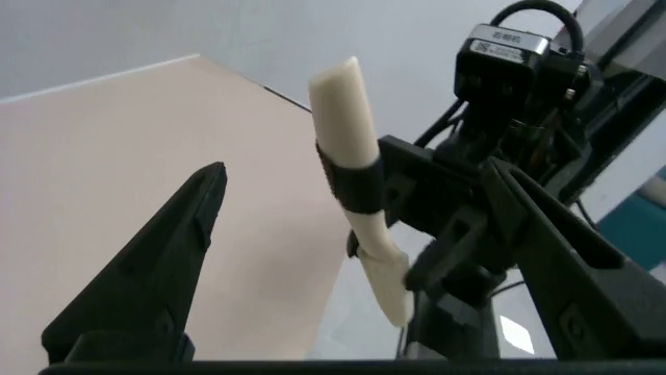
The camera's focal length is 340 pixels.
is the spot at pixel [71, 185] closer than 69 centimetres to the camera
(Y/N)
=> Y.
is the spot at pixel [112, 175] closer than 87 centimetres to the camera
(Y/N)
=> Y.
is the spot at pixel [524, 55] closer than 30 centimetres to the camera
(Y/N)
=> Y.
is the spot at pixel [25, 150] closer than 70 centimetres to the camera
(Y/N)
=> Y.
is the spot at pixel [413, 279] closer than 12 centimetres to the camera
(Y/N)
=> N.
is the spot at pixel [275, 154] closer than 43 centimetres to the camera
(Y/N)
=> N.
